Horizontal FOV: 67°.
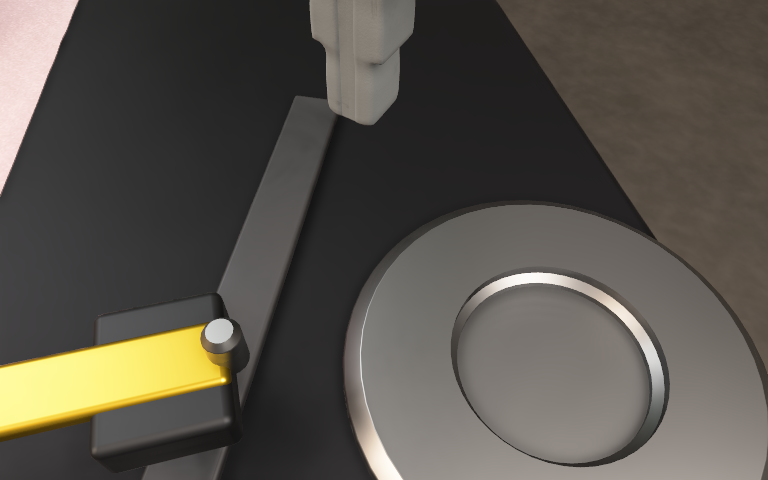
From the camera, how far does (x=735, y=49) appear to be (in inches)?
70.73

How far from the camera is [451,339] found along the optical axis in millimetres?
337

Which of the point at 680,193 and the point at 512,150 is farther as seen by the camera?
the point at 680,193

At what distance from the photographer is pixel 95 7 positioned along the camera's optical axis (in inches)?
21.26

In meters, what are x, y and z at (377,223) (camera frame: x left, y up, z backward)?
(0.004, 0.011, -0.396)

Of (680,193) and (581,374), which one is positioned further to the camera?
(680,193)

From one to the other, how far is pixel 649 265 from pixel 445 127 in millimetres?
181

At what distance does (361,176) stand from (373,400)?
6.86 inches

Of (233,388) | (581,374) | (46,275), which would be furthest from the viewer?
(46,275)

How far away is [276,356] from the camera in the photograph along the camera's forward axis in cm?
33.6

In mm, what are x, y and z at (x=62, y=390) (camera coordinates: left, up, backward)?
(137, -64, -250)

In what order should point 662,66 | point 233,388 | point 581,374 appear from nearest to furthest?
point 233,388
point 581,374
point 662,66

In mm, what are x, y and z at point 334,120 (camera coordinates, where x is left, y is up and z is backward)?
(38, 91, -447)

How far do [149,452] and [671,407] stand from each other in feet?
0.846

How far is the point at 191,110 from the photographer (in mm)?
459

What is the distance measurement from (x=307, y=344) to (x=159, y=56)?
0.306 m

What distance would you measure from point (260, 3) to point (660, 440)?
0.486 meters

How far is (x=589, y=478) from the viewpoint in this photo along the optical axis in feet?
0.938

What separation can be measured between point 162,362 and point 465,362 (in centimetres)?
16.6

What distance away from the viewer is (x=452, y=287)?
350 mm

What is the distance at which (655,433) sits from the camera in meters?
0.300

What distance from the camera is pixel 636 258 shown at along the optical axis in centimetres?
36.6

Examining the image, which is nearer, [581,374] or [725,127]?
[581,374]
